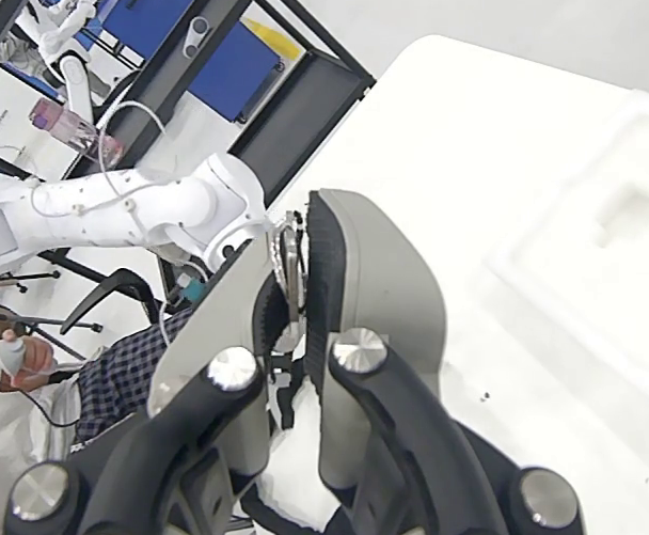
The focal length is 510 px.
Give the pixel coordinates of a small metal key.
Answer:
(288, 256)

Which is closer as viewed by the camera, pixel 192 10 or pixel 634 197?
pixel 634 197

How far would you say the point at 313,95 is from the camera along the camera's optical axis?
1333mm

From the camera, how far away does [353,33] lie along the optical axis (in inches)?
84.87

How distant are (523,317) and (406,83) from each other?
412mm

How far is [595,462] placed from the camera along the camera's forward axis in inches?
15.25

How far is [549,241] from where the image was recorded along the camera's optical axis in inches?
17.75

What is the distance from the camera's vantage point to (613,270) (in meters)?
0.41

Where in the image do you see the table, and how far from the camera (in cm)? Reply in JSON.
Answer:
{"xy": [542, 440], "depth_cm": 41.9}

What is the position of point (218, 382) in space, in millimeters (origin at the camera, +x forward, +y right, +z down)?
(83, -17, 18)

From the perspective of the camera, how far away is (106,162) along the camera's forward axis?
1149 mm

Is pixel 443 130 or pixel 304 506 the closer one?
pixel 304 506

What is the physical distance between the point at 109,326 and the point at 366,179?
2090 millimetres

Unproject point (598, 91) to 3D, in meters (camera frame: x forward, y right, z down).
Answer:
(0.501, 0.277, -0.178)

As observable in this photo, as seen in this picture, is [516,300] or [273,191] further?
[273,191]

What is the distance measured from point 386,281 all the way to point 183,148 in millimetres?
3060

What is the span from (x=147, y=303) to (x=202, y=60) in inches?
21.97

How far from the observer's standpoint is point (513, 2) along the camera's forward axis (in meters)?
1.56

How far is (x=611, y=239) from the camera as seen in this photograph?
1.371ft
